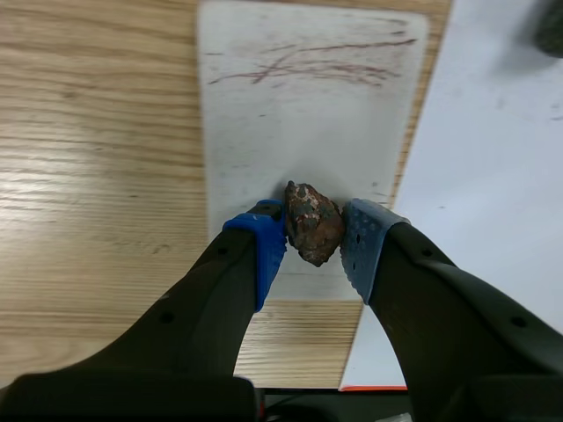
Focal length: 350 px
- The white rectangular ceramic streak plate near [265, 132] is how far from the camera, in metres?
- Approximately 0.101 m
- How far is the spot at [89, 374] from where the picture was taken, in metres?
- Approximately 0.052 m
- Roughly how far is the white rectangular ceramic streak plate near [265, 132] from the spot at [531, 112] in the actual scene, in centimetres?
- Approximately 8.7 cm
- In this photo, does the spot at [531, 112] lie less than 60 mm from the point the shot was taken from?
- No
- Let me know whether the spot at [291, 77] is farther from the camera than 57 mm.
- Yes
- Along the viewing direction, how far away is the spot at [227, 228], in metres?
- Approximately 0.113 m
